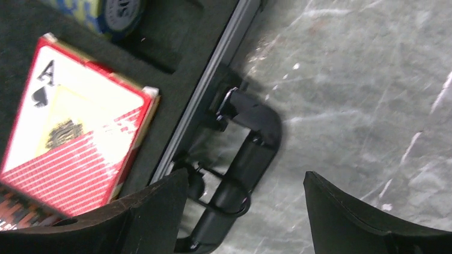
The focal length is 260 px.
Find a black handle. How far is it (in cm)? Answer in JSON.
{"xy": [247, 151], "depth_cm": 17.8}
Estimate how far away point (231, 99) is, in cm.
14.9
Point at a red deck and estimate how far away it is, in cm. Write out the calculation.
Pixel: (73, 145)
Edges: (18, 107), (130, 157)
Apparent size = √((130 - 18)² + (157 - 107)²) = 123 px
True size ≈ 6.6 cm
Distance = focal length · true size / apparent size = 260 · 6.6 / 123 = 14.0 cm
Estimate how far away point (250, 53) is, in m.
0.185
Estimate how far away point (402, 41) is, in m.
0.175
